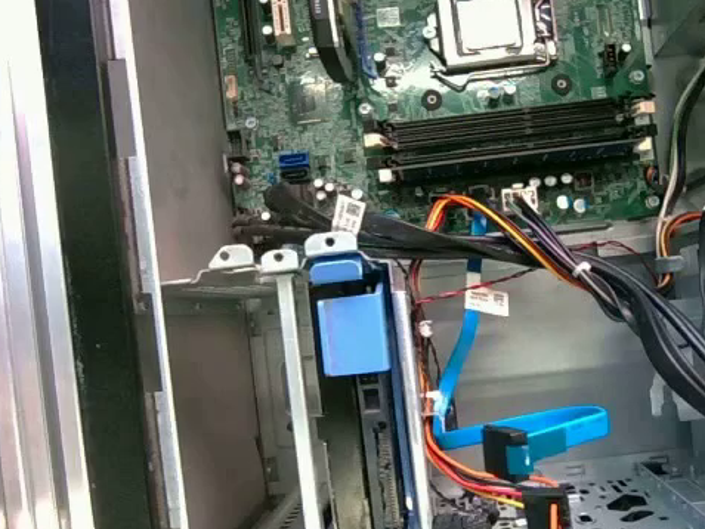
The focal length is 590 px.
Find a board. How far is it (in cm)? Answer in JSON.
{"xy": [284, 107], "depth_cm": 33.7}
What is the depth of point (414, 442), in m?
0.207
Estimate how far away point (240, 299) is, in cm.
33.5
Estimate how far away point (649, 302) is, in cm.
26.2
